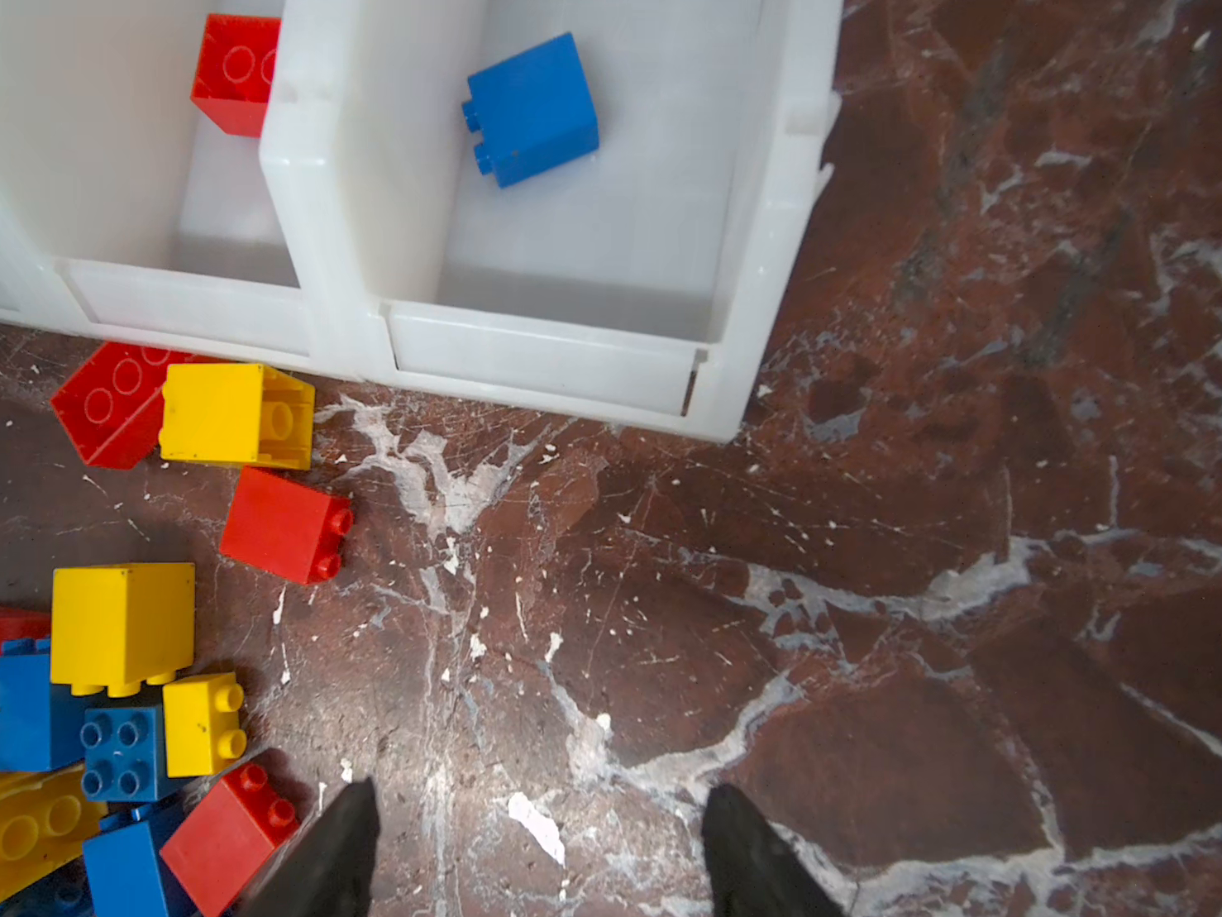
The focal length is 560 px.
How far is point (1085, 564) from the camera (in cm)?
17.0
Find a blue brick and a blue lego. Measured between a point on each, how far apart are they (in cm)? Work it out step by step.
Blue brick: pixel (120, 736), depth ≈ 20.4 cm
Blue lego: pixel (528, 108), depth ≈ 19.1 cm
Offset across the image ≈ 25.5 cm
Depth offset = 20.4 - 19.1 = 1.3 cm
Distance = √(offset across the image² + depth offset²) = √(25.5² + 1.3²) = 25.5 cm
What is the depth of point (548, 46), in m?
0.191
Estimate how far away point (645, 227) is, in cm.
19.9
